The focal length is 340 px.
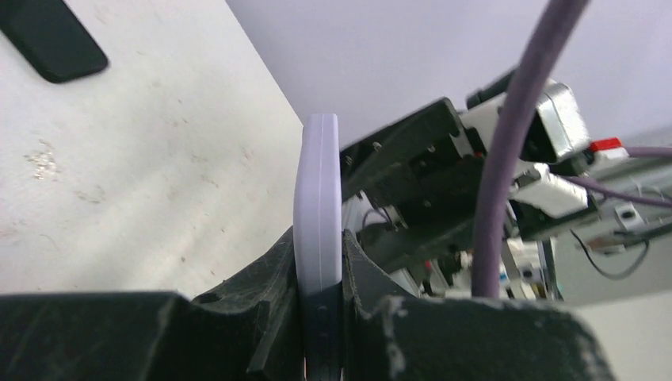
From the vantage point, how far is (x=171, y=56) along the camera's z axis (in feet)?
1.59

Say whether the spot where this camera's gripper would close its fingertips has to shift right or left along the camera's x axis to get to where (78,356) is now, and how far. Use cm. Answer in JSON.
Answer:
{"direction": "left", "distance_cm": 1.8}

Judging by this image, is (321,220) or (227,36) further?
(227,36)

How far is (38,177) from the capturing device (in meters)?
0.29

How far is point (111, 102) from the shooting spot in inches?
14.69

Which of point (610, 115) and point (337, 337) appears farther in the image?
point (610, 115)

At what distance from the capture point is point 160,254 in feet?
1.18

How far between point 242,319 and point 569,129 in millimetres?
215

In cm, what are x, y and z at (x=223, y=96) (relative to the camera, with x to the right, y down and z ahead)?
(-18.1, -16.1, 56.2)

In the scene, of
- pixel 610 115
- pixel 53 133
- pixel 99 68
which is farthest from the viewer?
pixel 610 115

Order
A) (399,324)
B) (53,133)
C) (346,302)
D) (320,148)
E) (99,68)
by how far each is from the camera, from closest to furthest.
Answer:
(399,324) < (346,302) < (320,148) < (53,133) < (99,68)

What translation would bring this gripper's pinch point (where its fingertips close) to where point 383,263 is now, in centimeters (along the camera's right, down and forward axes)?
(4.0, 3.2, 9.7)

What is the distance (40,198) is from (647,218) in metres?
1.04

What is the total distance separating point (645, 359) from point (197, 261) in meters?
2.99

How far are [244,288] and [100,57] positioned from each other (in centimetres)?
40.6

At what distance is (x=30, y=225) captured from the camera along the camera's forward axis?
0.884ft

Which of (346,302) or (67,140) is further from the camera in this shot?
(67,140)

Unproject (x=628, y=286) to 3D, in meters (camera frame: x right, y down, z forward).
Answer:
(2.064, 0.639, 2.372)

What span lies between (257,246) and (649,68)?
85.1 cm

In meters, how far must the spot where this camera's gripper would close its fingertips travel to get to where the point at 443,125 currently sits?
0.12

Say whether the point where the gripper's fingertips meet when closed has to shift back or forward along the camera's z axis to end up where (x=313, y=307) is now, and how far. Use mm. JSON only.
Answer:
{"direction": "back", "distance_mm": 60}

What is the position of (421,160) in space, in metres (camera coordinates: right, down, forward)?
(0.065, -0.025, 0.254)

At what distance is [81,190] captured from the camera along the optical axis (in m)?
0.31

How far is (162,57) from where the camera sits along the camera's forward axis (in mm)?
467

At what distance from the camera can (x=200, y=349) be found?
0.136 ft

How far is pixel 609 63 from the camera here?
0.70 meters

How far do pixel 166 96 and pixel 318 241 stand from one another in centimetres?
44.6
